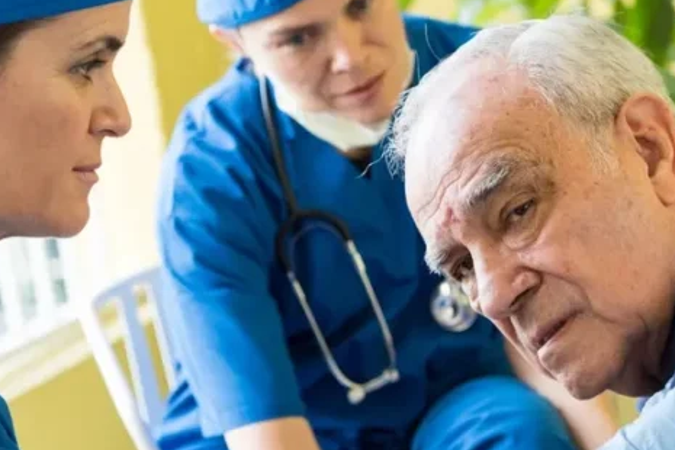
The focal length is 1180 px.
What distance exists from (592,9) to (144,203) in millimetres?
1113

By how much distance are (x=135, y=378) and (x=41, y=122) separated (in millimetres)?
1003

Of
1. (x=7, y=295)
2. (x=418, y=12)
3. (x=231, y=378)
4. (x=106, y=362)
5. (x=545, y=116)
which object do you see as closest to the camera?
(x=545, y=116)

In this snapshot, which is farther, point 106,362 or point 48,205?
point 106,362

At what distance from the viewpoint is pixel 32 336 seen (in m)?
2.52

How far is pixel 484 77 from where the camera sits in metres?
1.09

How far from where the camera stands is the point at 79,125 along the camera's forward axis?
3.78 ft

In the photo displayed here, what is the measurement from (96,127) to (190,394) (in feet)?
2.47

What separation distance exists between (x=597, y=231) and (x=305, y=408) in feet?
2.61

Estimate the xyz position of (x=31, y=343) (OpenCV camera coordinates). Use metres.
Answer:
(-0.64, 0.25, 2.49)

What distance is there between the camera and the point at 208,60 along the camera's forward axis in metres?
2.91

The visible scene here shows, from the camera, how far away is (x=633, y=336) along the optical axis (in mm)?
1087

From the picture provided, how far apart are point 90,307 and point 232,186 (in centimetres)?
40

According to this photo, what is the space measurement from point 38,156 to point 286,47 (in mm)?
603

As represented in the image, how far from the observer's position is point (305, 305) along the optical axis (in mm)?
1707

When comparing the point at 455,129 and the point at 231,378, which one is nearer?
the point at 455,129

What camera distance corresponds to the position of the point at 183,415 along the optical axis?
6.10ft

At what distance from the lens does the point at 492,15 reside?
2331mm

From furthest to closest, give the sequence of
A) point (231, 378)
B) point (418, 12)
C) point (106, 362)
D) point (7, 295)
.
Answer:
point (418, 12) → point (7, 295) → point (106, 362) → point (231, 378)

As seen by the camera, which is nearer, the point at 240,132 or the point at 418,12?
the point at 240,132

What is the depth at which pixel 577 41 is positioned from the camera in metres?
1.10

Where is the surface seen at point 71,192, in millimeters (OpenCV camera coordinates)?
(-263, -32, 1173)

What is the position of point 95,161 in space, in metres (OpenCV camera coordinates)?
(-0.25, -0.06, 1.20)
